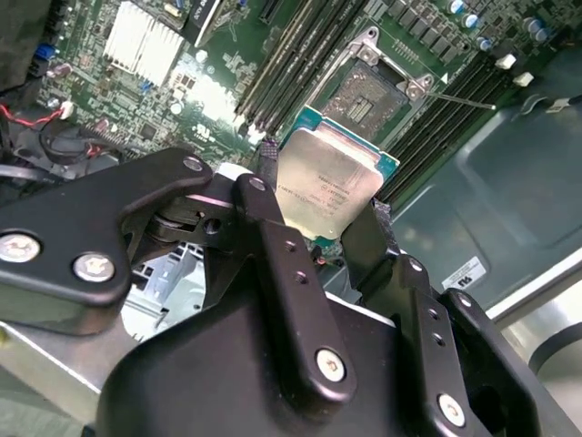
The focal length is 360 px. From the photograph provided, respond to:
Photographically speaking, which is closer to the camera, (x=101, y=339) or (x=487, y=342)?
(x=101, y=339)

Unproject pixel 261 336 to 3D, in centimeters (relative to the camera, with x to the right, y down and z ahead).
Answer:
(-0.5, 2.3, 7.0)

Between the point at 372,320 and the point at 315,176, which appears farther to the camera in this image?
the point at 315,176

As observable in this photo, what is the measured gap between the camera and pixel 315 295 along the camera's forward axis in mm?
76

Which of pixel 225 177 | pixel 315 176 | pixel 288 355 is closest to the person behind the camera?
pixel 288 355

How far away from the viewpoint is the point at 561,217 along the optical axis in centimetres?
19.9

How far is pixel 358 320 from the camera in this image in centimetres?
8.7

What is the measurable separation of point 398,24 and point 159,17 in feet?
0.546

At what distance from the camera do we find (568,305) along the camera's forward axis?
32.7 centimetres

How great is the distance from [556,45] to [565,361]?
25.8 cm

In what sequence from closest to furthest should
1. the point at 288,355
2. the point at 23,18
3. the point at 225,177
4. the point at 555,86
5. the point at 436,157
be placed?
the point at 288,355 < the point at 225,177 < the point at 23,18 < the point at 555,86 < the point at 436,157

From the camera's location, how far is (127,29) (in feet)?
0.809

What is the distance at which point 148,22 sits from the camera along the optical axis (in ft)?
0.800

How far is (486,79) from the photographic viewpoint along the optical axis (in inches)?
10.54

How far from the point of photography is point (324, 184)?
144 mm

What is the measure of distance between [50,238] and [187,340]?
3.0 centimetres

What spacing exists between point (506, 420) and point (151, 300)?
0.890 feet

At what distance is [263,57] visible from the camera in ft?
0.868

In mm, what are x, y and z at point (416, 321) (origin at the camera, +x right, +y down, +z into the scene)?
(31, 25, 87)

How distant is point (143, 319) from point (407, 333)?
0.907 ft

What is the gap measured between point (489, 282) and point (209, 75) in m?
0.240

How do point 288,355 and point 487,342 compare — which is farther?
point 487,342

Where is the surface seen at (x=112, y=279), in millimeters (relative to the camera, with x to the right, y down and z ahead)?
(-30, 11, 62)
